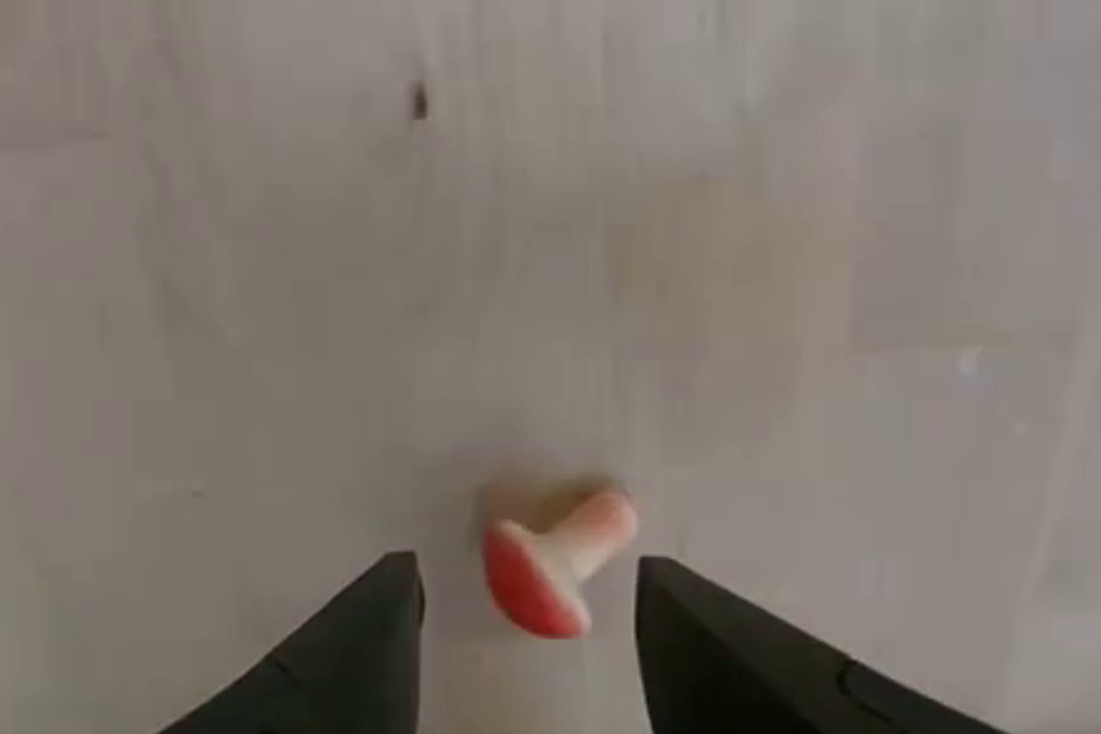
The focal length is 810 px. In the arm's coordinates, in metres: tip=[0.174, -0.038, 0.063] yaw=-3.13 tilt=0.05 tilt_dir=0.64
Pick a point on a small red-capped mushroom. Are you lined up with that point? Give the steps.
Small red-capped mushroom: at (545, 572)
Going straight down, the gripper lands at: (517, 409)
Error right in the picture ~ 0.007 m
Error up in the picture ~ -0.028 m
Picture right, in the arm's axes = (cos(yaw), sin(yaw)) = (cos(-3.13), sin(-3.13)) = (-1.000, -0.012)
Picture up, in the arm's axes = (-sin(yaw), cos(yaw)) = (0.012, -1.000)
Move = error right * picture right + error up * picture up = 0.007 * (-1.000, -0.012) + (-0.028) * (0.012, -1.000) = (-0.007, 0.028) m
Target = tip + move = (0.174, -0.038) + (-0.007, 0.028) = (0.167, -0.010) m
Distance to move = sqrt((-0.007)**2 + 0.028**2) = 0.029 m
Lined up (within 0.02 m)? 0.029 >= 0.02, so no
